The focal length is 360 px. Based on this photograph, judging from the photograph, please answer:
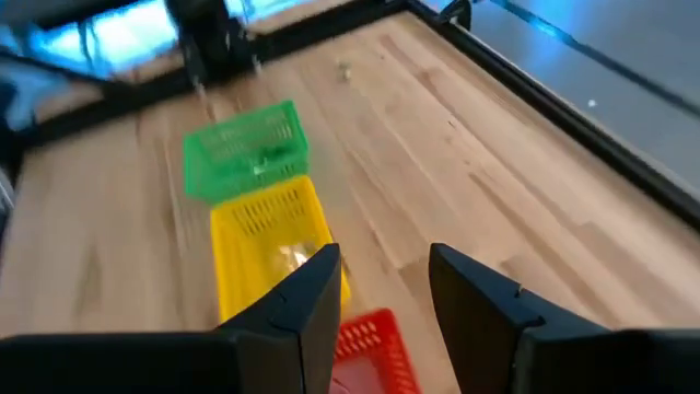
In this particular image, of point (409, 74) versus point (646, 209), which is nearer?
point (646, 209)

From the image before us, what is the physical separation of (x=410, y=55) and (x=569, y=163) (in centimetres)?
31.1

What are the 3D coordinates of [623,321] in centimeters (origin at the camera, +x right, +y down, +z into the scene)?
(23.6, 11.0, 31.0)

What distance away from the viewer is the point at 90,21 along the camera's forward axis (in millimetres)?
828

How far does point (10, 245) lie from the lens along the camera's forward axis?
0.47 meters

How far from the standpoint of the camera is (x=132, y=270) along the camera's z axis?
0.42m

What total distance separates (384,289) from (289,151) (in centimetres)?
23.4

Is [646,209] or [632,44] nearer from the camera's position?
[646,209]

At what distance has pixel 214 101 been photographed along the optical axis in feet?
1.96

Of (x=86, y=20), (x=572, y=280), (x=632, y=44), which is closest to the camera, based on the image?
(x=572, y=280)

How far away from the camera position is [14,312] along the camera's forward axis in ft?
1.33

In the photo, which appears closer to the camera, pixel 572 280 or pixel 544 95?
pixel 572 280

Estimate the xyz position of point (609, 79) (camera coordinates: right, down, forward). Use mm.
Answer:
(1248, -579, 1734)

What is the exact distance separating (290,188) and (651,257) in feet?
1.21

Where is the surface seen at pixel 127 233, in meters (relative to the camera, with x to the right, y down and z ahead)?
(-0.295, 0.048, 0.452)

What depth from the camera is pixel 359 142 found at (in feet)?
1.61

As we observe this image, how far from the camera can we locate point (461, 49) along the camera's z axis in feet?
1.91

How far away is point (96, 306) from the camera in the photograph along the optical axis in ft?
1.29

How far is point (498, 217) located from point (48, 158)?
68.6 cm

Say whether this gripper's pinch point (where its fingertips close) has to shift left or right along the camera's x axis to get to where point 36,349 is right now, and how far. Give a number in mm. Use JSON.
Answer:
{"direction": "left", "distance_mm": 43}

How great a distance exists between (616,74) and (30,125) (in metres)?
2.23

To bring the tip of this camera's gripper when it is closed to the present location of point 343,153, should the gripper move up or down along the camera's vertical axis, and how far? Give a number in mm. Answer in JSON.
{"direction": "up", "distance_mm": 76}

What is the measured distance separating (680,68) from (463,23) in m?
1.79

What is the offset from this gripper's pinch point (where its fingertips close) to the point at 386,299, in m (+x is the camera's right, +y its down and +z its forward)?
(0.019, 0.084, 0.244)

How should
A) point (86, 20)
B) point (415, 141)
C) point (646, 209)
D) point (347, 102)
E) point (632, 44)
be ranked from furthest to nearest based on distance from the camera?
1. point (632, 44)
2. point (86, 20)
3. point (347, 102)
4. point (415, 141)
5. point (646, 209)

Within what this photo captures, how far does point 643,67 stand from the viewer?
1.75 metres

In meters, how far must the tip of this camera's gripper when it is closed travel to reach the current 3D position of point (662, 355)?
0.08
